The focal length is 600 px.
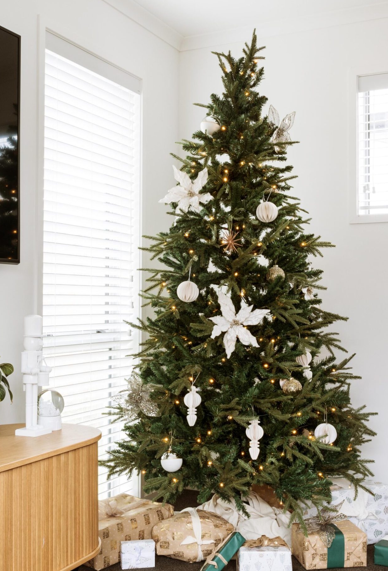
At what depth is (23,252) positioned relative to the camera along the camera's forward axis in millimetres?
2572

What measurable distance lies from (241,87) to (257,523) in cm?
188

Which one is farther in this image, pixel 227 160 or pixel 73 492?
pixel 227 160

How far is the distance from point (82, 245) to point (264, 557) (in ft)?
5.32

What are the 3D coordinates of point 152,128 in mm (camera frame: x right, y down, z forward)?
(-244, -928, 3556)

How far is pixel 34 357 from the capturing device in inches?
83.0

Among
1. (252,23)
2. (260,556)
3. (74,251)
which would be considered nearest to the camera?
(260,556)

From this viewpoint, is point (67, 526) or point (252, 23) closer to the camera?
point (67, 526)

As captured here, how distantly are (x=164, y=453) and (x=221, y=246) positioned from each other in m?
0.91

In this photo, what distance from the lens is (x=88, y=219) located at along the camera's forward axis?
9.87 feet

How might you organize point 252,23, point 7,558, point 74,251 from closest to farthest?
point 7,558
point 74,251
point 252,23

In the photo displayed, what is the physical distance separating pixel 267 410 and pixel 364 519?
81 centimetres

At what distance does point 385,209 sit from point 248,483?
173 centimetres

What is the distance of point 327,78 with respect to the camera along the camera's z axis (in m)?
3.49

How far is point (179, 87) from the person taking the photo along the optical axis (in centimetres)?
386

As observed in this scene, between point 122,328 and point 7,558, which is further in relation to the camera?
point 122,328

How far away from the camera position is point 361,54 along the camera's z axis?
341 centimetres

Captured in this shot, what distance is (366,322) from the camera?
11.0 ft

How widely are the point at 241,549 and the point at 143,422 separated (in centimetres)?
67

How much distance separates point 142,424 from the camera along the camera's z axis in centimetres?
273

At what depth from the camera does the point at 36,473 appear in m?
1.80

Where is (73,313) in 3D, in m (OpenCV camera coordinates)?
(-0.58, 0.14, 2.89)

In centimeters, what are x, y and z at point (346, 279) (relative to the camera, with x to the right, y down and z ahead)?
(85, -4, 341)
